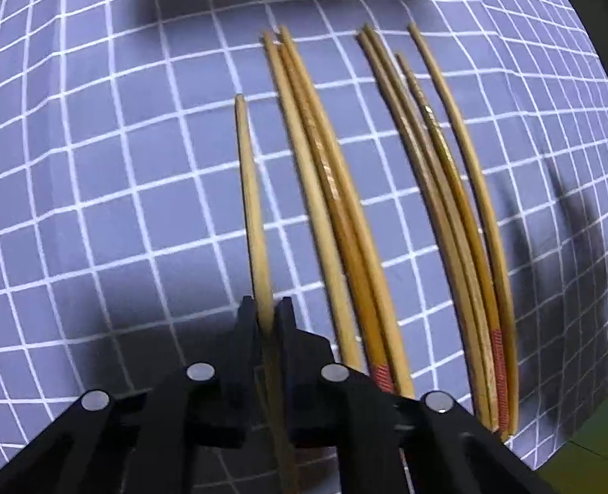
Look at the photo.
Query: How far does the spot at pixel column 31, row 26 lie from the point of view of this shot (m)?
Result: Its depth is about 0.108 m.
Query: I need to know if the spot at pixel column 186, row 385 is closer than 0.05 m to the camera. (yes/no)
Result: No.
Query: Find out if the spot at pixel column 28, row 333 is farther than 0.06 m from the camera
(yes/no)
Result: Yes.
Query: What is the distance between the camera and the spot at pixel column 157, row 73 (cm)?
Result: The camera is 12.3 cm from the spot at pixel column 157, row 73.
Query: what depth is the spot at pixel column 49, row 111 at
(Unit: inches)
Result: I'd say 4.5 in.
